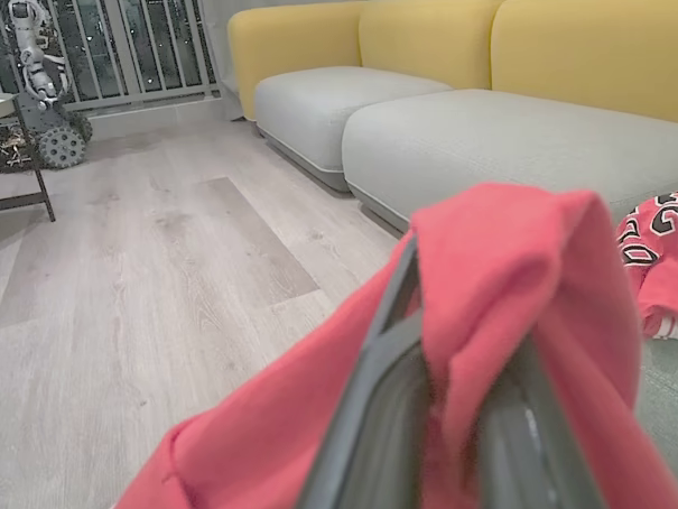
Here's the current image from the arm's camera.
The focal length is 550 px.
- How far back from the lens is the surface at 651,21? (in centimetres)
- The depth is 120.1 centimetres.
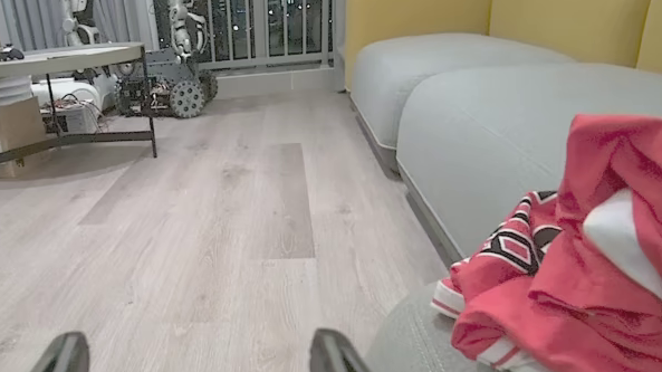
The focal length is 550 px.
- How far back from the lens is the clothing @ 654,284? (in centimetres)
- The depth is 35.4 centimetres.
